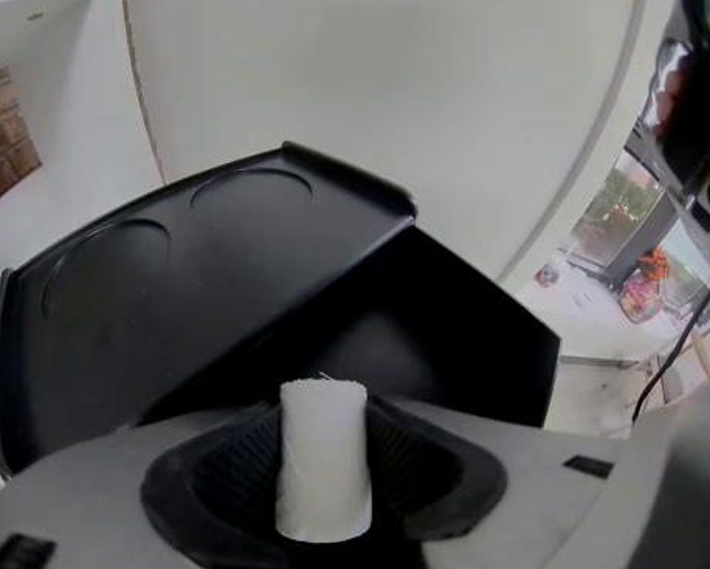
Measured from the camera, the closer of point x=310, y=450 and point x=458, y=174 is point x=310, y=450.
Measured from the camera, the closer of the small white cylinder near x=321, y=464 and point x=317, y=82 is the small white cylinder near x=321, y=464.
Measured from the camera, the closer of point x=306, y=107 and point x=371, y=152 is point x=306, y=107.
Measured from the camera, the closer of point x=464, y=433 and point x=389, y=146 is point x=464, y=433.
